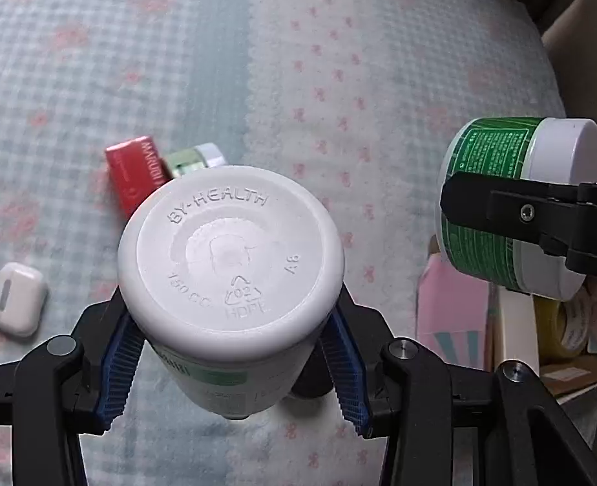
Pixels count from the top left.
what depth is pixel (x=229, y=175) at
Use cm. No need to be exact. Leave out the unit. 10
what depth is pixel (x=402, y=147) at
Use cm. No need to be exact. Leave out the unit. 45
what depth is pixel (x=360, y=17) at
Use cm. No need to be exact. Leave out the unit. 48
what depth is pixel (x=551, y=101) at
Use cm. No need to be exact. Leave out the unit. 59
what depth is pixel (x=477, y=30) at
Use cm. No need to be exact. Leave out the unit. 56
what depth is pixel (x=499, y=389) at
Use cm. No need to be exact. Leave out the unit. 8
